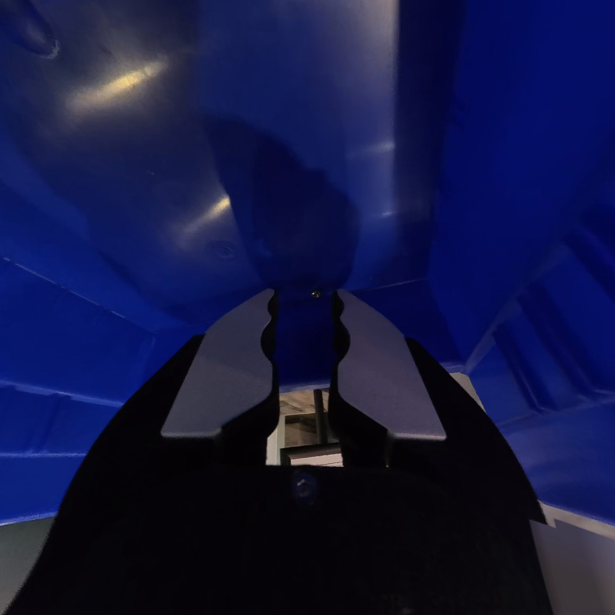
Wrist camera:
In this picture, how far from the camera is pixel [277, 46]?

6.1cm.

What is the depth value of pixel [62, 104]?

6.9cm.

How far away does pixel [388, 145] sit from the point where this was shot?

8.1cm.

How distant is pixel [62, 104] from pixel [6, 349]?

10.7cm.

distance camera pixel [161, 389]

7.3cm.

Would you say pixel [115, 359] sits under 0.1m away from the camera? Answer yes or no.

No.

